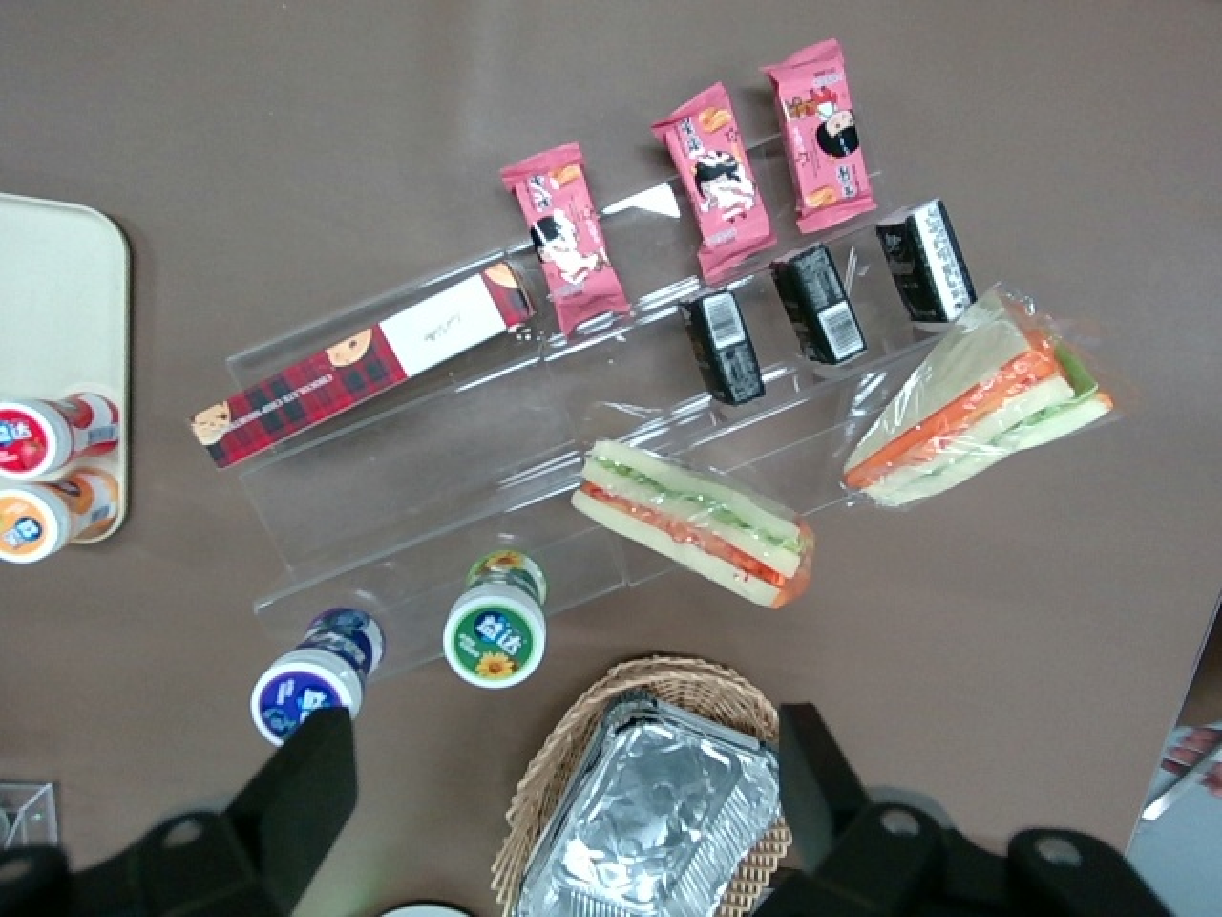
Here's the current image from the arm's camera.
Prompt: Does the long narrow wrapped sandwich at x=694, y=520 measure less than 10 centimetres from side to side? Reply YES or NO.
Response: YES

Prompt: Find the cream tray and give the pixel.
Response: x=58, y=287

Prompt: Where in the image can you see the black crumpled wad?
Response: Not in view

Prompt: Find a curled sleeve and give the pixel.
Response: Not in this picture

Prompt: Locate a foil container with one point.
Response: x=671, y=812

